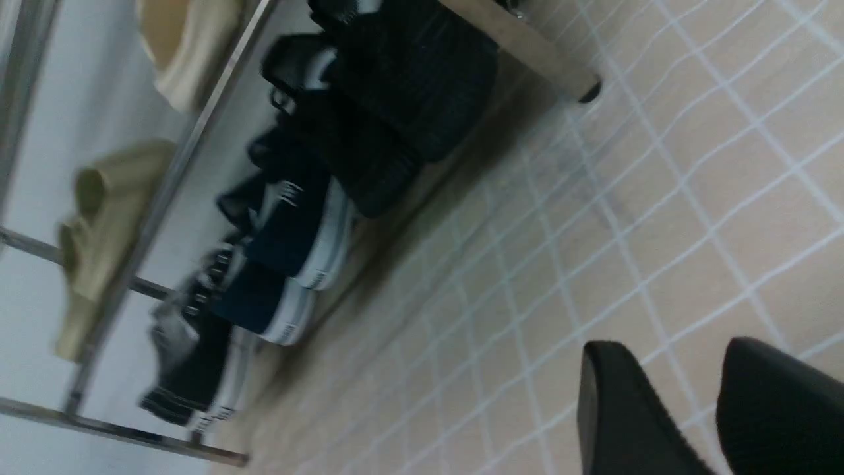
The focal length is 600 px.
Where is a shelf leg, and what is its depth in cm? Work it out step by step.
Position in the image: (527, 45)
Edges: (512, 55), (533, 26)
Apparent size = √((533 - 512)² + (55 - 26)²) = 36 px
True size ≈ 2.3 cm
Depth = focal length × true size / apparent size = 600 × 2.3 / 36 = 38.3 cm
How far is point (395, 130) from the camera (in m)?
0.46
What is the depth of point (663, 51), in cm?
39.2
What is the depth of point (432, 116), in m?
0.43
